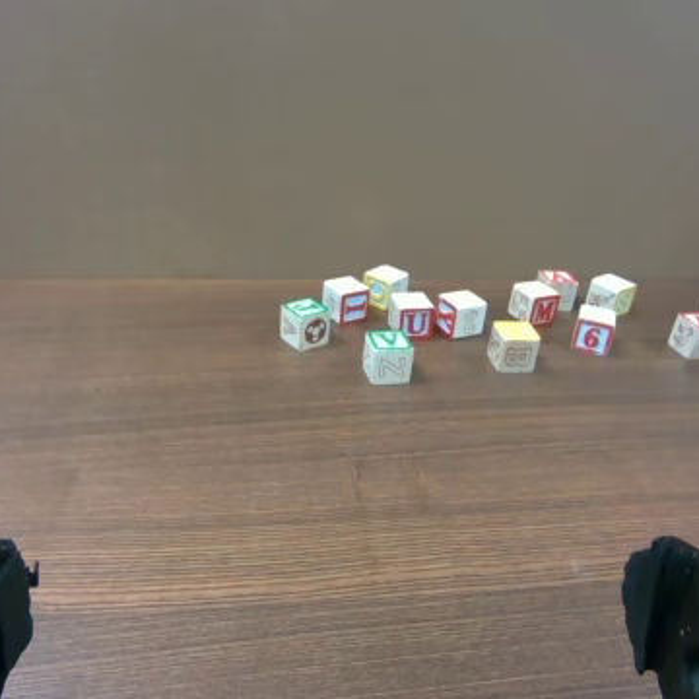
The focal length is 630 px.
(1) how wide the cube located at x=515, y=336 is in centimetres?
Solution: 3.7
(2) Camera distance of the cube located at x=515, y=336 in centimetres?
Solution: 48.6
